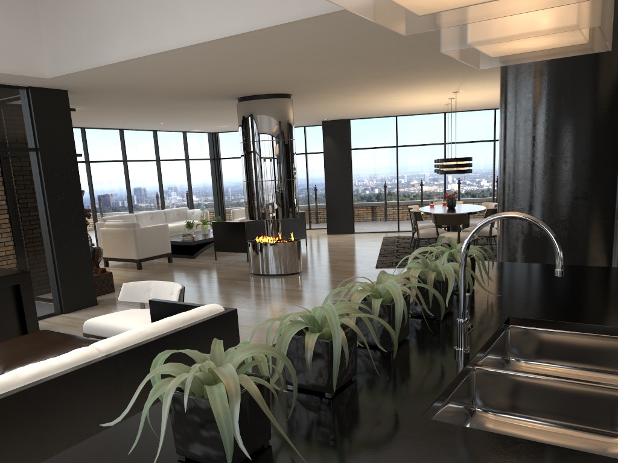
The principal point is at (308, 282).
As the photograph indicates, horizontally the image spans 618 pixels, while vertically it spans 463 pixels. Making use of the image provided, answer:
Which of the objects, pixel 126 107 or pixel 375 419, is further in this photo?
pixel 126 107

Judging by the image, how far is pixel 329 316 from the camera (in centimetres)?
128

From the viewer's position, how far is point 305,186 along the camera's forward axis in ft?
47.3

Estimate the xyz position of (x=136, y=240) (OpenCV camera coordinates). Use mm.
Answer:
(-3100, -748, 9552)

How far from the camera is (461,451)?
105 centimetres

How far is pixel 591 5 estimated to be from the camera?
1.77 meters

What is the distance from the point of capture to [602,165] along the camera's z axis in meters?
3.65

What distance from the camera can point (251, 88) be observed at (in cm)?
720

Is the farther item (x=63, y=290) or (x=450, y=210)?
(x=450, y=210)

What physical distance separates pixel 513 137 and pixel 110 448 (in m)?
3.41

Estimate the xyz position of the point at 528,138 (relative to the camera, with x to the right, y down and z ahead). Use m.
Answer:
(1.49, -0.97, 3.61)

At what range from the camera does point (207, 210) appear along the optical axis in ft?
47.9

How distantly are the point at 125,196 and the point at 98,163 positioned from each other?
964 millimetres

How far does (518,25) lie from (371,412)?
59.3 inches

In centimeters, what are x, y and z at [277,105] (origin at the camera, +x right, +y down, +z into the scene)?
(-46, -262, 786)

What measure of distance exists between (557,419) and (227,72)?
552cm

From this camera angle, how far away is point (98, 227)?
11.5 meters

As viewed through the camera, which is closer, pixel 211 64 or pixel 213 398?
pixel 213 398

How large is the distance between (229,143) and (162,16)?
9947mm

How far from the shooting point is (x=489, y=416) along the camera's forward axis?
156cm

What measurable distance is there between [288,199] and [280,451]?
7.27 metres

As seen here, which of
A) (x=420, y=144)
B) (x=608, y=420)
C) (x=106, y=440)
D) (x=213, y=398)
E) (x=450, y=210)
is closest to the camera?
(x=213, y=398)

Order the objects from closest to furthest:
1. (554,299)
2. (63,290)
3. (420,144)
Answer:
(554,299)
(63,290)
(420,144)
